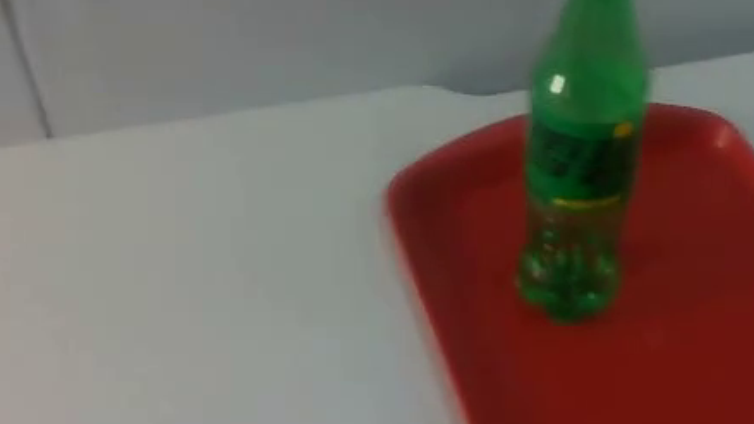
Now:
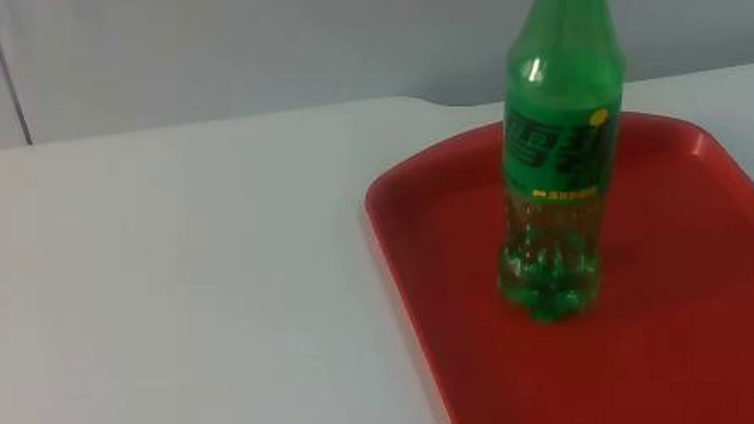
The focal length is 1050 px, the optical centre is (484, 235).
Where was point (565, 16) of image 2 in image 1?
[590, 29]
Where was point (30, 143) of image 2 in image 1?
[47, 135]
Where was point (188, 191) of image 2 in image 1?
[209, 183]
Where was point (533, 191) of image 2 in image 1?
[554, 199]
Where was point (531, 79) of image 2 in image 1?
[556, 92]
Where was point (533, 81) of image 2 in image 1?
[557, 94]
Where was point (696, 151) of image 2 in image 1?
[720, 144]
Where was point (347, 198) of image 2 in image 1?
[366, 192]
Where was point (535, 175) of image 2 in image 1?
[557, 185]
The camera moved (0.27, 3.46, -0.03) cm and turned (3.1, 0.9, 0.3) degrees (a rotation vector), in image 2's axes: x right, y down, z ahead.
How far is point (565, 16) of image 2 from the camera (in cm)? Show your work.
Match in image 1: (590, 29)
Lens distortion: small
With the camera's turn undone = (590, 29) rotated by (-3.1, -0.9, -0.3) degrees = (572, 87)
Disparity in y = 87 - 16 = 71 px
Pixels from centre = 87 - 235 = -148 px
Depth = (focal length × move down - pixels from centre × move ahead) / disparity = (1050 × 3.46 - (-148) × (-0.03)) / 71 = (3633 - 4.44) / 71 = 3628.56 / 71 = 51.1 cm
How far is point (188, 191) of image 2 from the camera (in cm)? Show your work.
Match in image 1: (209, 183)
Lens distortion: small
With the camera's turn undone = (209, 183) rotated by (-3.1, -0.9, -0.3) degrees = (192, 241)
Disparity in y = 241 - 191 = 50 px
Pixels from centre = 241 - 235 = 6 px
Depth = (focal length × move down - pixels from centre × move ahead) / disparity = (1050 × 3.46 - 6 × (-0.03)) / 50 = (3633 - (-0.18)) / 50 = 3633.18 / 50 = 72.7 cm
